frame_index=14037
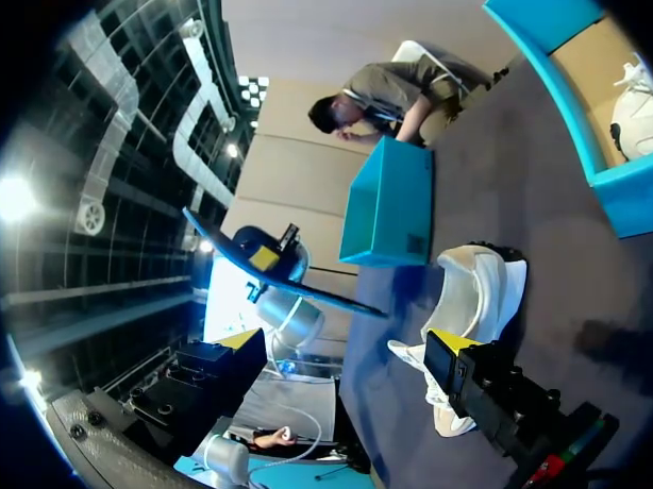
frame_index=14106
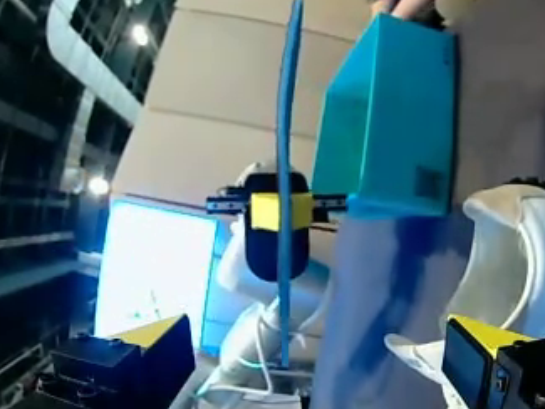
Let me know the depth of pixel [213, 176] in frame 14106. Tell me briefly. Depth: 2.17 metres.
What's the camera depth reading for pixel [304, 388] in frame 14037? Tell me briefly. Maybe 0.94 metres.
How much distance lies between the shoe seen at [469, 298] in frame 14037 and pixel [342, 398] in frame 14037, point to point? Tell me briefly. approx 0.92 metres
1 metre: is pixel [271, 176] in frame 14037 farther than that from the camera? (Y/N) Y.
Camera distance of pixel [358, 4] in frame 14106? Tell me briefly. Somewhere near 2.30 metres.
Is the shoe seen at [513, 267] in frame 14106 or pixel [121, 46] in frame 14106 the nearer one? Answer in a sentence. The shoe seen at [513, 267] in frame 14106 is closer.
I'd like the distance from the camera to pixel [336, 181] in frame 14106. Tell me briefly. 0.82 metres, roughly.
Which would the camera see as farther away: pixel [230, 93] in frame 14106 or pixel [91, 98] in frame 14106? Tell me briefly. Pixel [91, 98] in frame 14106, by depth.
